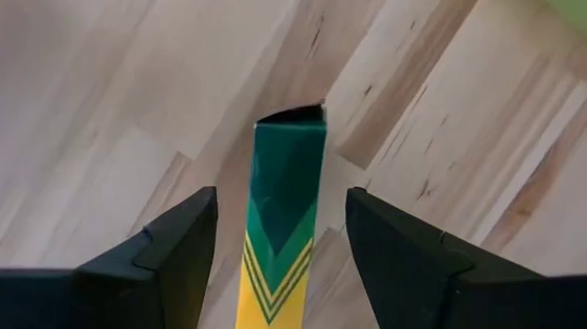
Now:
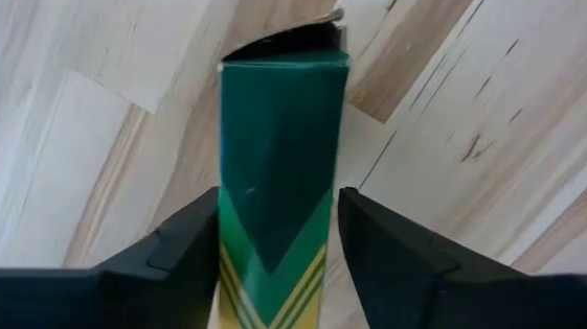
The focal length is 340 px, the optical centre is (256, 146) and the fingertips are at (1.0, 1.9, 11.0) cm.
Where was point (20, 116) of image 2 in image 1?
[83, 159]
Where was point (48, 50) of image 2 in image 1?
[116, 110]
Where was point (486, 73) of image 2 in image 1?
[429, 137]
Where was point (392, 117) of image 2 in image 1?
[370, 166]
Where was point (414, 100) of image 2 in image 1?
[385, 154]
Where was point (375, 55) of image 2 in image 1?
[357, 123]
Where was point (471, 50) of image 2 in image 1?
[419, 121]
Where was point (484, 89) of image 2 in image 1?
[430, 147]
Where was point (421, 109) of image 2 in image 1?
[389, 160]
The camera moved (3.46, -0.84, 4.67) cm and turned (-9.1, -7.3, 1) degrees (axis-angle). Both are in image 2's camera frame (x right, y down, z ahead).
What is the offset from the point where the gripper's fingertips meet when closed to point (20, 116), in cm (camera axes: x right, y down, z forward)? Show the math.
Same point in image 1: (83, 159)
Lens distortion: small
With the camera's turn undone = (83, 159) rotated by (9.1, 7.3, -1) degrees = (134, 108)
Disparity in x = 134 - 20 = 114 px
Pixels from centre = 134 - 256 = -122 px
Depth = (focal length · move right - pixels from centre · move ahead) / disparity = (340 · 3.46 - (-122) · 4.67) / 114 = (1176.4 - (-569.74)) / 114 = 1746.14 / 114 = 15.3 cm
Right of the camera = (x - centre x) · depth / focal length = (20 - 256) · 15.3 / 340 = -10.6 cm
Down from the camera = (y - centre y) · depth / focal length = (116 - 146) · 15.3 / 340 = -1.4 cm
Offset = (right, down, depth) - fingertips = (-10.6, -1.4, 15.3) - (1.0, 1.9, 11.0) = (-11.6, -3.3, 4.3) cm
If I closed now, would that point be between the fingertips? no
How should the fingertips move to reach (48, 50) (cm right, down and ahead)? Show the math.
Same point in image 1: (116, 110)
Lens distortion: small
With the camera's turn undone = (116, 110) rotated by (9.1, 7.3, -1) degrees = (160, 59)
Disparity in x = 160 - 48 = 112 px
Pixels from centre = 160 - 256 = -96 px
Depth = (focal length · move right - pixels from centre · move ahead) / disparity = (340 · 3.46 - (-96) · 4.67) / 112 = (1176.4 - (-448.32)) / 112 = 1624.72 / 112 = 14.5 cm
Right of the camera = (x - centre x) · depth / focal length = (48 - 256) · 14.5 / 340 = -8.9 cm
Down from the camera = (y - centre y) · depth / focal length = (50 - 146) · 14.5 / 340 = -4.1 cm
Offset = (right, down, depth) - fingertips = (-8.9, -4.1, 14.5) - (1.0, 1.9, 11.0) = (-9.9, -6.0, 3.5) cm
If I closed now, would that point be between the fingertips? no
